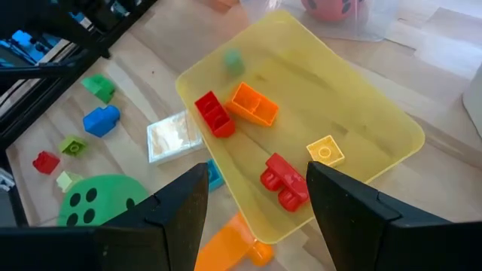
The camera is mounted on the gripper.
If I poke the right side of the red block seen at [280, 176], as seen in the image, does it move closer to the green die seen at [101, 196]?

yes

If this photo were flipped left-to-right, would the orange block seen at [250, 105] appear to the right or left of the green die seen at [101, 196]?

left

